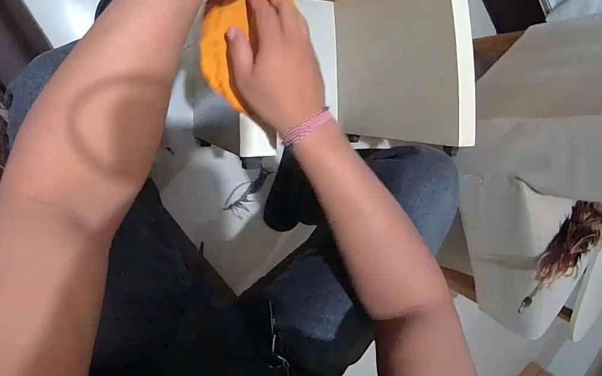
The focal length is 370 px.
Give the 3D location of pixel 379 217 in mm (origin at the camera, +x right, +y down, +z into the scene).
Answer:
(78, 29, 352)

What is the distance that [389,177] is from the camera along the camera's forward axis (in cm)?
44.3

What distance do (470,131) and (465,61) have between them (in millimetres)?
113

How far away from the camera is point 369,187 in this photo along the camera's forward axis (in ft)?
1.17

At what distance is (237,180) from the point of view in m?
0.82

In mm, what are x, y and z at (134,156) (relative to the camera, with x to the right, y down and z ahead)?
(-107, -19, 218)

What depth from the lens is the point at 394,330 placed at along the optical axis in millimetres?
333

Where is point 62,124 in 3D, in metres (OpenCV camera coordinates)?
(-0.138, -0.035, 0.178)

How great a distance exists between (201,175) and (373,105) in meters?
0.41

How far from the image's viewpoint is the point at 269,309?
46.6cm

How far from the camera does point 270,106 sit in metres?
0.34

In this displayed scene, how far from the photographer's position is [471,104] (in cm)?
55.3

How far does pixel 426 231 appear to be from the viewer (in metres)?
0.43

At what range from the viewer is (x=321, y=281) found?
1.493ft
